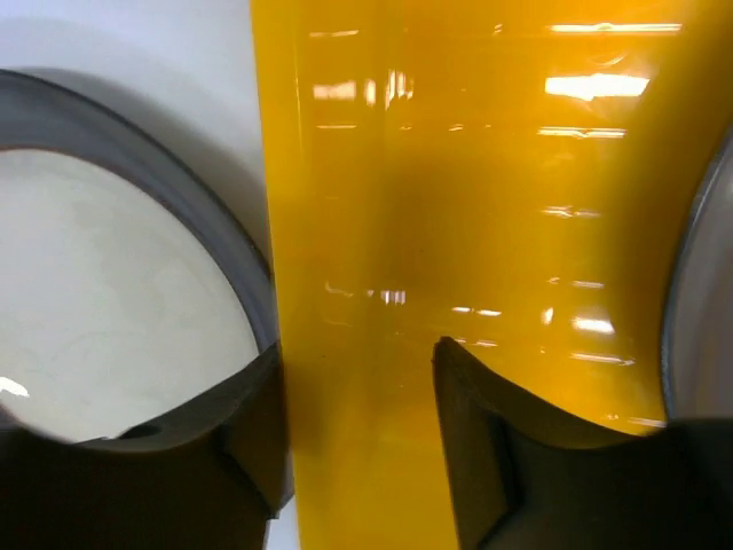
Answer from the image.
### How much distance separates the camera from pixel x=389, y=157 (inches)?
It's roughly 6 in from the lens.

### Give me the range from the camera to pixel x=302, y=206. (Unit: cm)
About 11 cm.

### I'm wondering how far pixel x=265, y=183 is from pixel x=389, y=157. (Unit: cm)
I'd say 5 cm.

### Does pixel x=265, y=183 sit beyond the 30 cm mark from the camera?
No

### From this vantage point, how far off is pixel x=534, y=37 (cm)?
It's roughly 13 cm from the lens.

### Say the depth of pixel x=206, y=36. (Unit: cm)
Its depth is about 15 cm.

